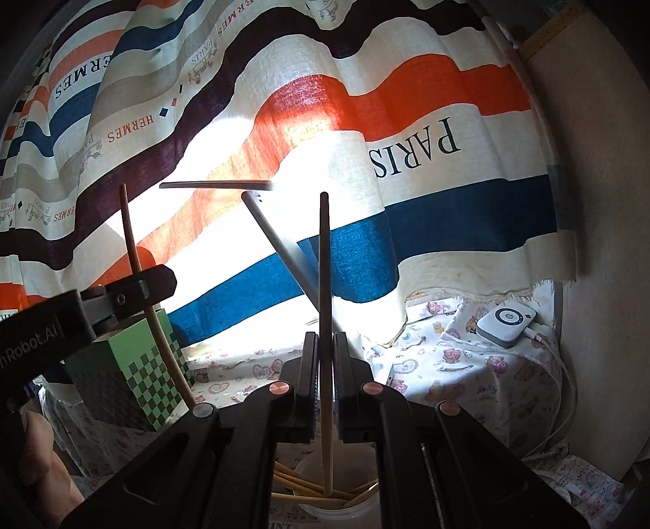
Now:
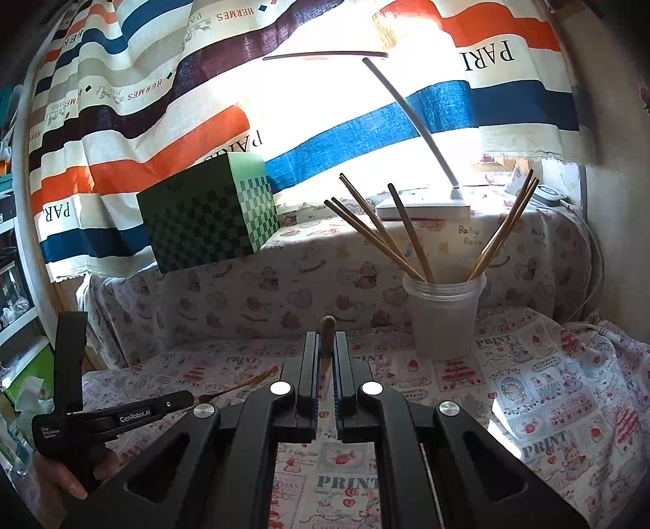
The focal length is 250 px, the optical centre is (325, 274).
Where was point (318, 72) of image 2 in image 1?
[209, 206]
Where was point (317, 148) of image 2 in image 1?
[217, 303]
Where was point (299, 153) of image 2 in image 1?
[201, 306]
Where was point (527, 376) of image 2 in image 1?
out of view
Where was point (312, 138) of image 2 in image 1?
[210, 291]
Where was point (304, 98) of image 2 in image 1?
[200, 240]
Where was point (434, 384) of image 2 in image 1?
out of view
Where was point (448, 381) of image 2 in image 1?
out of view
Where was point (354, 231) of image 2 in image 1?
hidden
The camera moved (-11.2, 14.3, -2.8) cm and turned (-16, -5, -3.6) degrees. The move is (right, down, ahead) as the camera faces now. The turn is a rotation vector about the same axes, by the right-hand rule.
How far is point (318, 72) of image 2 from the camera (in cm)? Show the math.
Same point in image 1: (209, 206)
Lens distortion: too large to triangulate
Depth by eye ≈ 30.8 cm
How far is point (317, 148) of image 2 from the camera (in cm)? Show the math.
Same point in image 1: (217, 303)
Lens distortion: too large to triangulate
Depth by eye ≈ 37.1 cm
